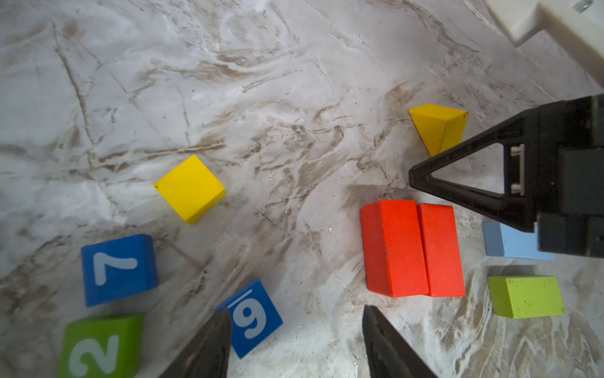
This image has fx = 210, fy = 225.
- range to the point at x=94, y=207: 13.2 centimetres
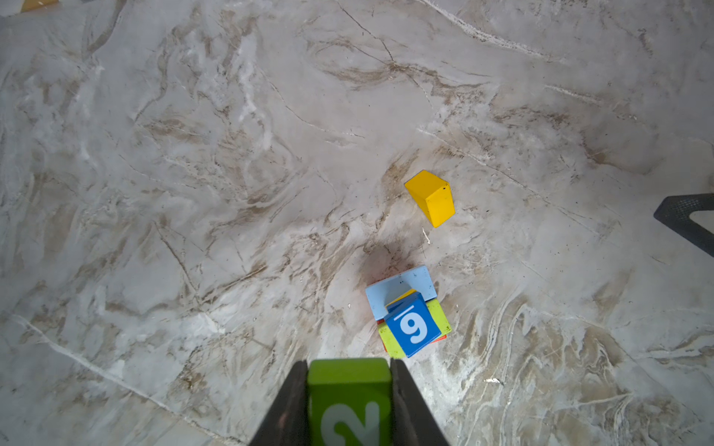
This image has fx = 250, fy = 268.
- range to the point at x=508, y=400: 25.9 centimetres
